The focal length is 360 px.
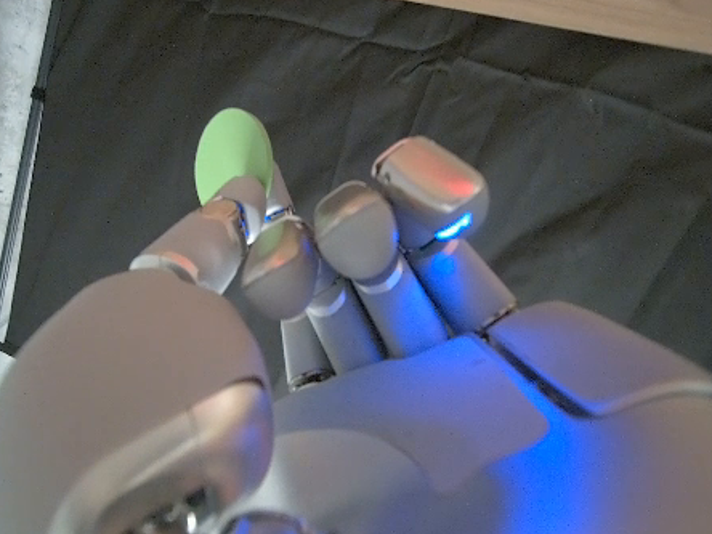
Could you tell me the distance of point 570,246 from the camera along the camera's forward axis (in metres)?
0.594

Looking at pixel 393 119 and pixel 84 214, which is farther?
pixel 84 214

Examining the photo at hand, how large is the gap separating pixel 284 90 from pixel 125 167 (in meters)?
0.369

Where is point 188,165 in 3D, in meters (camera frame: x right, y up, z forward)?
(-0.328, 0.180, 0.664)

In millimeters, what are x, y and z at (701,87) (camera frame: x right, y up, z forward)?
(446, 215, 526)

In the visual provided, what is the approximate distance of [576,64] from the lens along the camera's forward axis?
54.7cm

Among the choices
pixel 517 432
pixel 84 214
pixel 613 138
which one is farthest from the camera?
pixel 84 214

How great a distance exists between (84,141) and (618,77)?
37.45 inches

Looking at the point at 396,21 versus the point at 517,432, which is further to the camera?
the point at 396,21

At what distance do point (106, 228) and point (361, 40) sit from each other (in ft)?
2.021

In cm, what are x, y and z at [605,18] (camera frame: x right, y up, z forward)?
(29.8, 27.7, 47.7)

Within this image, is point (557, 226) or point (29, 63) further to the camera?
point (29, 63)

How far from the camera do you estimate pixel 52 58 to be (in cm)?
71.4

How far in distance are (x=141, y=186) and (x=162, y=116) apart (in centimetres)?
13.7

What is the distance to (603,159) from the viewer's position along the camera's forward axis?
1.863 ft

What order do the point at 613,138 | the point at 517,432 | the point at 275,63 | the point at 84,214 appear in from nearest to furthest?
the point at 517,432 < the point at 613,138 < the point at 275,63 < the point at 84,214

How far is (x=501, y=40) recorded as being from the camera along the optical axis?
55.7 centimetres

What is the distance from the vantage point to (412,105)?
590mm

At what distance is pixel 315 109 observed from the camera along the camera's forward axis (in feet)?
2.014

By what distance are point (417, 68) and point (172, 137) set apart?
1.517 ft

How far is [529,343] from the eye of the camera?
76 millimetres

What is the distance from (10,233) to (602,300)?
48.47 inches

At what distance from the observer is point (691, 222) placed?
56.6 cm
